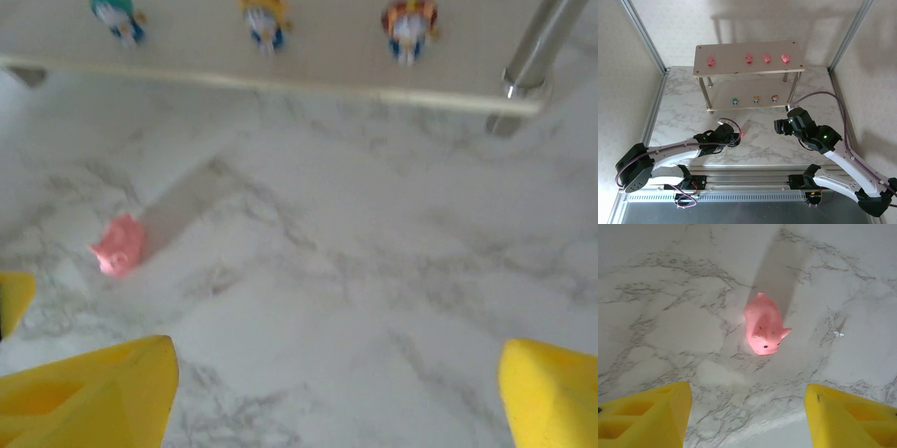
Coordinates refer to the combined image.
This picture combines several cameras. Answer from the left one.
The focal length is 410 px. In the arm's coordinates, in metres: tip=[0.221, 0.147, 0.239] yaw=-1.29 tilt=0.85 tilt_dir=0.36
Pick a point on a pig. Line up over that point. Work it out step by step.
Pig: pixel (118, 244)
Spot straight below the gripper: (365, 374)
Error right in the picture ≈ -0.190 m
Error up in the picture ≈ 0.091 m
Picture right, in the arm's axes = (cos(yaw), sin(yaw)) = (cos(-1.29), sin(-1.29)) = (0.277, -0.961)
Picture up, in the arm's axes = (-sin(yaw), cos(yaw)) = (0.961, 0.277)
Move = error right · picture right + error up · picture up = -0.190 · (0.277, -0.961) + 0.091 · (0.961, 0.277) = (0.035, 0.208) m
Target = tip + move = (0.221, 0.147) + (0.035, 0.208) = (0.256, 0.355) m
Distance to move = √(0.035² + 0.208²) = 0.211 m
Lined up already (within 0.02 m)? 0.211 ≥ 0.02, so no
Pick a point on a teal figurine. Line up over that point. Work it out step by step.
Teal figurine: pixel (113, 6)
Spot straight below the gripper: (365, 374)
Error right in the picture ≈ -0.180 m
Error up in the picture ≈ 0.250 m
Picture right, in the arm's axes = (cos(yaw), sin(yaw)) = (cos(-1.29), sin(-1.29)) = (0.277, -0.961)
Picture up, in the arm's axes = (-sin(yaw), cos(yaw)) = (0.961, 0.277)
Move = error right · picture right + error up · picture up = -0.180 · (0.277, -0.961) + 0.250 · (0.961, 0.277) = (0.190, 0.242) m
Target = tip + move = (0.221, 0.147) + (0.190, 0.242) = (0.411, 0.389) m
Distance to move = √(0.190² + 0.242²) = 0.308 m
Lined up already (within 0.02 m)? 0.308 ≥ 0.02, so no
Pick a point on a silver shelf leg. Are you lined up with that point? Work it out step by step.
Silver shelf leg: pixel (545, 19)
Spot straight below the gripper: (365, 374)
Error right in the picture ≈ 0.111 m
Error up in the picture ≈ 0.187 m
Picture right, in the arm's axes = (cos(yaw), sin(yaw)) = (cos(-1.29), sin(-1.29)) = (0.277, -0.961)
Picture up, in the arm's axes = (-sin(yaw), cos(yaw)) = (0.961, 0.277)
Move = error right · picture right + error up · picture up = 0.111 · (0.277, -0.961) + 0.187 · (0.961, 0.277) = (0.210, -0.055) m
Target = tip + move = (0.221, 0.147) + (0.210, -0.055) = (0.431, 0.092) m
Distance to move = √(0.210² + (-0.055)²) = 0.217 m
Lined up (within 0.02 m)? 0.217 ≥ 0.02, so no
